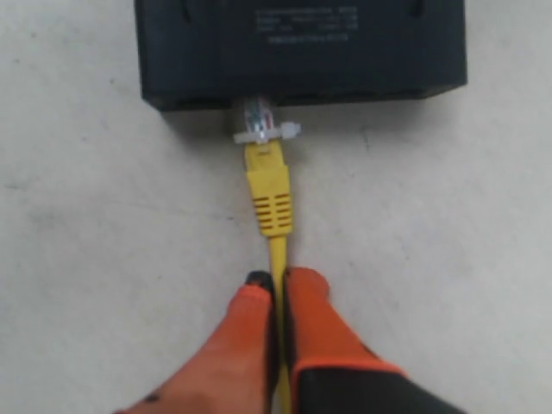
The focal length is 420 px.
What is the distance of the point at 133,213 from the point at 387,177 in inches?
3.08

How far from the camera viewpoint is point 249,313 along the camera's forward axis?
0.092 metres

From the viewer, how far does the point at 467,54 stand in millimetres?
135

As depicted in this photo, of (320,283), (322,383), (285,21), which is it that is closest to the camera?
(322,383)

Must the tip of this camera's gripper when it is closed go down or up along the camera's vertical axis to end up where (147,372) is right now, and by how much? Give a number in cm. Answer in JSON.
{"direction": "down", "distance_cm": 2.1}

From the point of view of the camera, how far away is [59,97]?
12.1 cm

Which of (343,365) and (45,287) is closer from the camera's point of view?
(343,365)

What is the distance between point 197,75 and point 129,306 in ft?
0.231

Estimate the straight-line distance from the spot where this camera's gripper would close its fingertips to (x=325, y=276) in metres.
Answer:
0.020

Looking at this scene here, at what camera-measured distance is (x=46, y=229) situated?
12.2 centimetres

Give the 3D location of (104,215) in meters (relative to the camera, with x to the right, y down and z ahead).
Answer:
(-0.049, 0.008, 0.124)

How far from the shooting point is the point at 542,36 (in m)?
0.138

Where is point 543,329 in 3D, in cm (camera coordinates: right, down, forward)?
(8.9, 4.6, 14.3)

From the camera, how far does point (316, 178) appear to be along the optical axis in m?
0.131

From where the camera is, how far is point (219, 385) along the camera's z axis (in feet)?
0.219

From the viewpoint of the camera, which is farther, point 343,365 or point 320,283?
point 320,283

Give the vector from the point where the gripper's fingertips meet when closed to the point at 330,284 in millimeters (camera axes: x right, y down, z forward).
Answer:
(16, -4, 13)

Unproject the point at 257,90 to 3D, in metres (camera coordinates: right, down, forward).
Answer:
(-0.004, -0.024, 0.105)

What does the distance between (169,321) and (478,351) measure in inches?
3.92

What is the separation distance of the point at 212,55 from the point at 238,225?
50 mm

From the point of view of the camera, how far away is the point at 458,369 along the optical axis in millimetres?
139

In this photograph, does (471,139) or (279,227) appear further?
(471,139)

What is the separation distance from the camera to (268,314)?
0.301 feet

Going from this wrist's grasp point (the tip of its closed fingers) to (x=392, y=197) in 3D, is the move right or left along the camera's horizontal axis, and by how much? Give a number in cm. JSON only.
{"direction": "right", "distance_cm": 3.5}

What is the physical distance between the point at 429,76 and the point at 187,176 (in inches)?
2.83

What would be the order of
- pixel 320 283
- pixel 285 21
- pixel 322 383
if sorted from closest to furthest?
1. pixel 322 383
2. pixel 285 21
3. pixel 320 283
